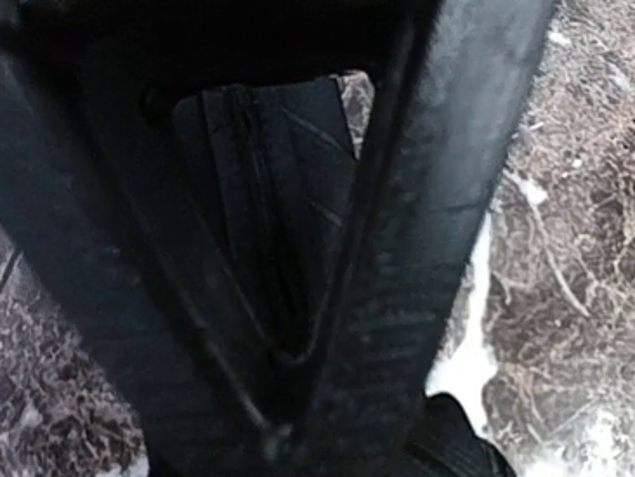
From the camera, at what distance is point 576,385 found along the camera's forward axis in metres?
0.117

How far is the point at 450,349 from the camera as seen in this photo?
12.4 centimetres

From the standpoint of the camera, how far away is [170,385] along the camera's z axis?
0.051 metres

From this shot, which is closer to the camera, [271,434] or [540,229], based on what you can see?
[271,434]

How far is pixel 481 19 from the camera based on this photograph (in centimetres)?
3.8

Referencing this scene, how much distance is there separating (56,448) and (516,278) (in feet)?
0.362

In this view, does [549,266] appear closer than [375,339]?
No

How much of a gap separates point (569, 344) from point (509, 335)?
0.047 ft

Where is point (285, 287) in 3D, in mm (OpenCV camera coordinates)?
(-7, 10, 126)

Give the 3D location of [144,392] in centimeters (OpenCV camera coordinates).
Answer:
(-1.6, 1.4, 5.2)

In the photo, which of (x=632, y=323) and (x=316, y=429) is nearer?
(x=316, y=429)

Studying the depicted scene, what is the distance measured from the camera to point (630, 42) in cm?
19.0

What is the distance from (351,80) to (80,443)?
12.5 centimetres

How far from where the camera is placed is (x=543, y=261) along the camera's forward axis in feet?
0.447

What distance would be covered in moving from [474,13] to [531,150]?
0.426 ft

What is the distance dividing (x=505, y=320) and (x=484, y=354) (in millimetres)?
10

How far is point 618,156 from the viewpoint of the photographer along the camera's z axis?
0.156m

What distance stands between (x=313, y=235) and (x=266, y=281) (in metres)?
0.016

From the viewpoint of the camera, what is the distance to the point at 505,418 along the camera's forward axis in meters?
0.114

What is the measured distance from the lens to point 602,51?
18.6 cm

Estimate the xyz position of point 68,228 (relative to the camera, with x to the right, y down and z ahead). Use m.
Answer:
(-0.020, -0.001, 0.045)
